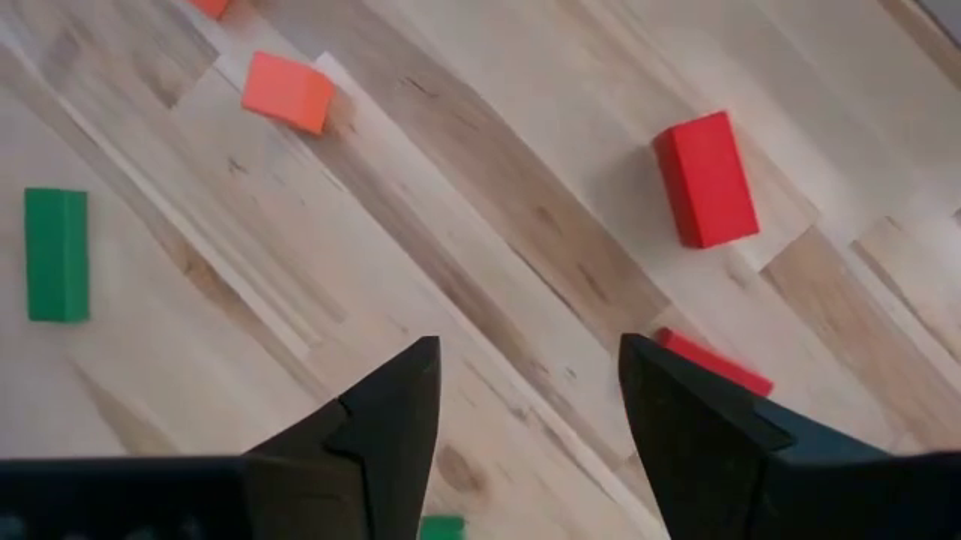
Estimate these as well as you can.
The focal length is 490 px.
Check: the orange block near (289, 90) lies to the left of the end effector?
Answer: yep
What's the distance from the claw tips to the red block near (698, 158)?
Answer: My estimate: 16.5 centimeters.
What forward advance puts the fingertips level with the green block near (54, 207)?
Answer: The green block near (54, 207) is 16.9 centimeters ahead.
Is the green block near (54, 207) left or right of the gripper, and by how much?
Answer: Around 25.6 centimeters left.
How far does the arm still need to advance before the fingertips are even with the orange block near (289, 90)?
Answer: Roughly 16.1 centimeters ahead of the tips.
Which way, up or down in its own camera frame, should the end effector shift to point directly at the orange block near (289, 90)?
Answer: Up, in the camera frame.
